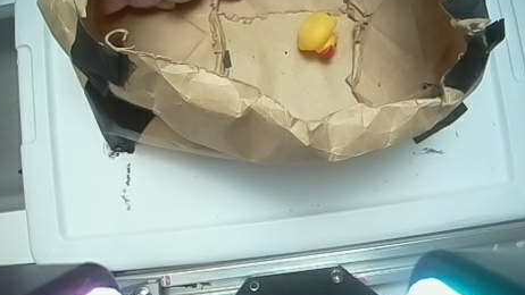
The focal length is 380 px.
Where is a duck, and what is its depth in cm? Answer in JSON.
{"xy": [318, 33], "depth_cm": 27.8}
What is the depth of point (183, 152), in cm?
29.2
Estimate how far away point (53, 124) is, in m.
0.297
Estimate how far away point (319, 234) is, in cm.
28.3
